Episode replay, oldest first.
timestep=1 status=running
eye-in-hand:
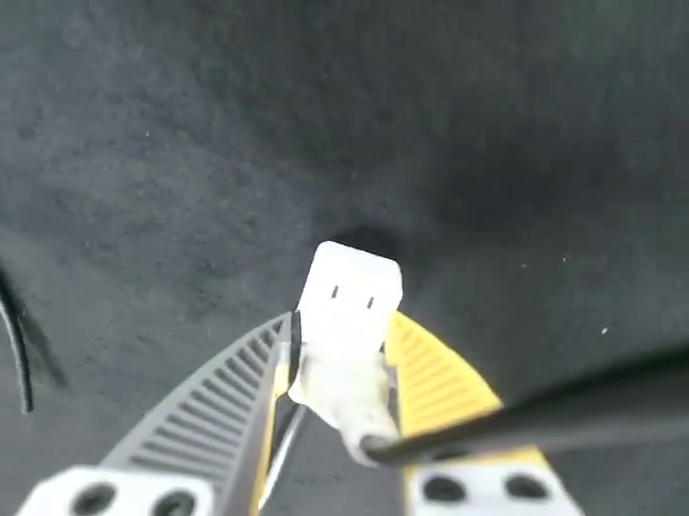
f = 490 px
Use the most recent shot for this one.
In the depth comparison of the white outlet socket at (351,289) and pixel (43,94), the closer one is the white outlet socket at (351,289).
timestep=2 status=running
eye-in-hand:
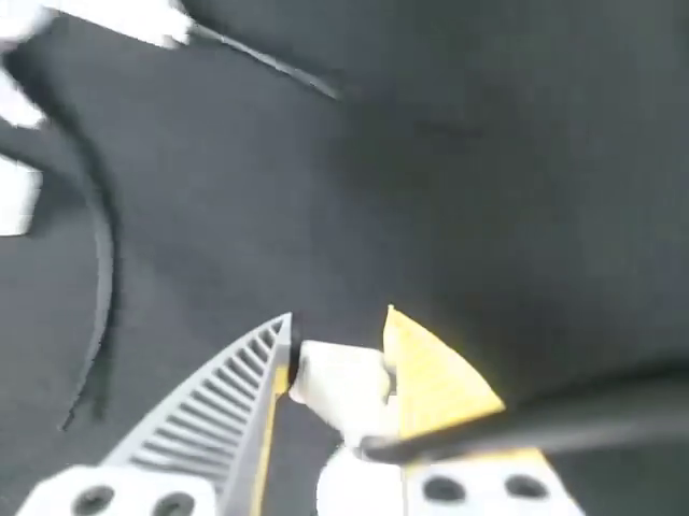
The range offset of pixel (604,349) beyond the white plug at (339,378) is 8 cm.
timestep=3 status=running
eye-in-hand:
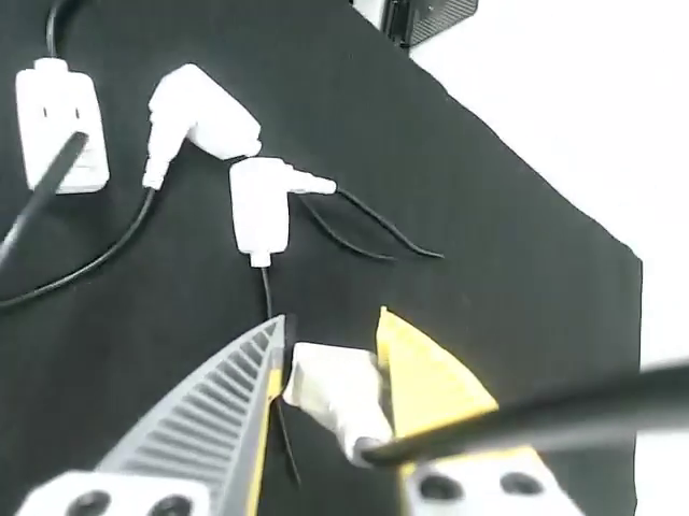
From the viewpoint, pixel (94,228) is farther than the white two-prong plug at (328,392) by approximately 12 cm.
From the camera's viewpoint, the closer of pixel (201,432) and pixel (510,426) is pixel (510,426).
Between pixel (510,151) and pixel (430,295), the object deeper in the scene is pixel (510,151).
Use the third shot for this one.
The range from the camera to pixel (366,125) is 34 cm.
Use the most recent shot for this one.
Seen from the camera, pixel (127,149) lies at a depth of 24 cm.
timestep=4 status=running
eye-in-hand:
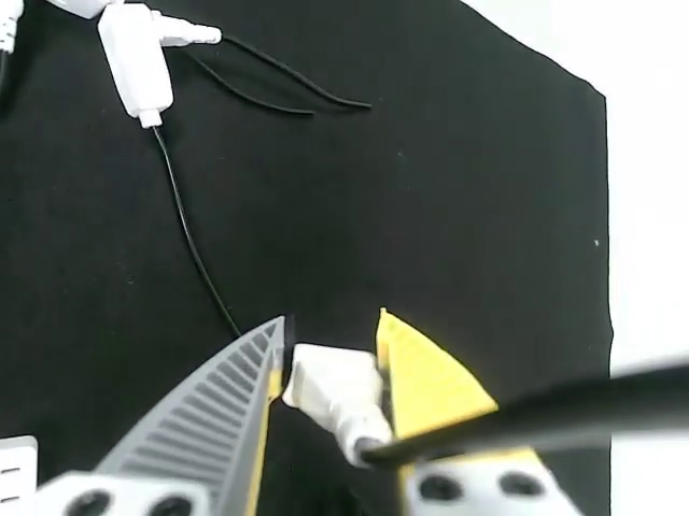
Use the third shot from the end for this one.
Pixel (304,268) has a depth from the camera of 20 cm.
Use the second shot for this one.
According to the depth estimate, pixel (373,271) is 19 cm from the camera.
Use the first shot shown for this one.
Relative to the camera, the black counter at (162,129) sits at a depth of 16 cm.
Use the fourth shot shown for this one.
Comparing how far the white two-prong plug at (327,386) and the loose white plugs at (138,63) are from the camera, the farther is the loose white plugs.
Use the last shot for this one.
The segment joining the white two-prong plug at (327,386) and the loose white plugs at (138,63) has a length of 21 cm.
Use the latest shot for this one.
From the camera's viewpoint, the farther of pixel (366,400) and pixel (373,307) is pixel (373,307).
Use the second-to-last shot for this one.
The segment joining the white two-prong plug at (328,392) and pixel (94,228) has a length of 17 cm.
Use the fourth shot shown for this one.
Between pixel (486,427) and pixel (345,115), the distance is 31 cm.
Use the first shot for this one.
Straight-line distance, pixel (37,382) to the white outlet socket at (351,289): 14 cm.
